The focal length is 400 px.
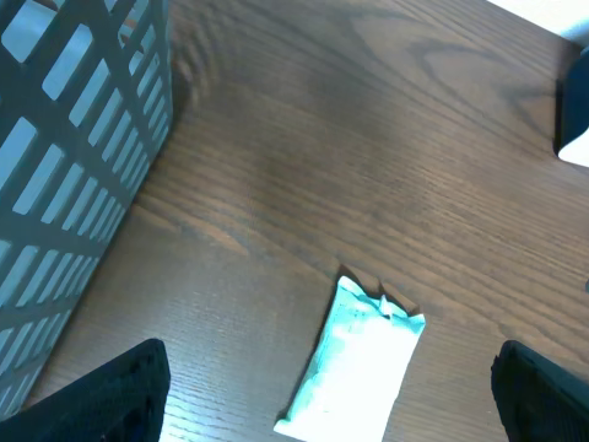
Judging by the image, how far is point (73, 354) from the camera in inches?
12.15

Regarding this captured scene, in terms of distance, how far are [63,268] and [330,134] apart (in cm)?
24.4

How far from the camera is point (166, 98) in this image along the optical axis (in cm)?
26.6

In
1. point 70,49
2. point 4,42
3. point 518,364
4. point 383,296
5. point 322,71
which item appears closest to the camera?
point 518,364

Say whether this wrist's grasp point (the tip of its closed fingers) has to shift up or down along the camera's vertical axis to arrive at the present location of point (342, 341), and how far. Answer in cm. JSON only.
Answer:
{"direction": "down", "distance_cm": 6.2}

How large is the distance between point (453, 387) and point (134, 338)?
0.896ft

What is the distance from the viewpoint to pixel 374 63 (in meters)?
0.391

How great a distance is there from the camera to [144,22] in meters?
0.180

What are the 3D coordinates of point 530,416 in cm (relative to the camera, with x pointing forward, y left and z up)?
(7.6, -4.8, -3.9)

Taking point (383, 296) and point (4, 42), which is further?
point (383, 296)

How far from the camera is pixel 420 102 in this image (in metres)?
0.391

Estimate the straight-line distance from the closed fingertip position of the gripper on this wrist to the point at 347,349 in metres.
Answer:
0.231

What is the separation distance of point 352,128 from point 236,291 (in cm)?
18.3

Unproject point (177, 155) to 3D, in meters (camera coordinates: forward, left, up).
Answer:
(0.347, 0.098, 0.055)

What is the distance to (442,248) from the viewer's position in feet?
1.202

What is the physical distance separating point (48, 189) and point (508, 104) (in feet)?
1.385

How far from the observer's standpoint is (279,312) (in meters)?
0.335

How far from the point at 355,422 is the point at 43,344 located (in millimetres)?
223

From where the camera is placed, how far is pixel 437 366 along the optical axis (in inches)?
13.61

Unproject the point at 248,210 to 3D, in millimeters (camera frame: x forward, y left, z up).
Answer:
(347, 39, 9)

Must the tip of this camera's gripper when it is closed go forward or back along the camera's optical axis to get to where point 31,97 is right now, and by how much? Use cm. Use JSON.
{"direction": "forward", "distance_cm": 2.6}

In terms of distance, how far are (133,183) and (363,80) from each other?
0.779 feet

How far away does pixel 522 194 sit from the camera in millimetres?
390

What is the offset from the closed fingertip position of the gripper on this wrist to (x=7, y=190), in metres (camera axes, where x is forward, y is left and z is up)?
(0.036, 0.096, 0.043)

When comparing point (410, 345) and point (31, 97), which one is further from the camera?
point (410, 345)

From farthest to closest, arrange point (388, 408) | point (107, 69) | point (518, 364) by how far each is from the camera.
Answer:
point (388, 408) > point (107, 69) > point (518, 364)
